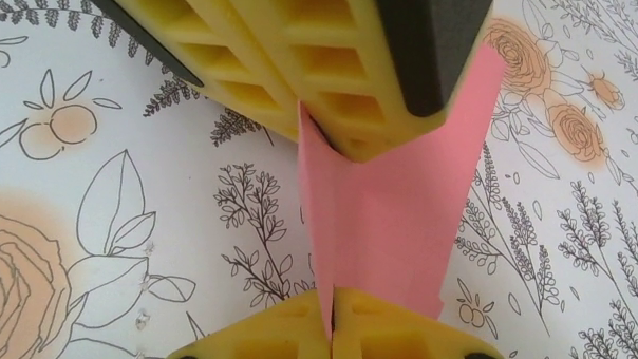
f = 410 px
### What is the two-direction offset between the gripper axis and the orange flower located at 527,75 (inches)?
Go 3.4 inches to the right and 1.1 inches up.

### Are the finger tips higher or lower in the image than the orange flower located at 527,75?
The finger tips are lower in the image.

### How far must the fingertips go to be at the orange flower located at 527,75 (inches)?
5.4 inches.

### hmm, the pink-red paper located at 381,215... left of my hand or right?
That's right.

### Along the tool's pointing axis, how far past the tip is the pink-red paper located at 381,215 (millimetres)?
That'd be 31 millimetres.

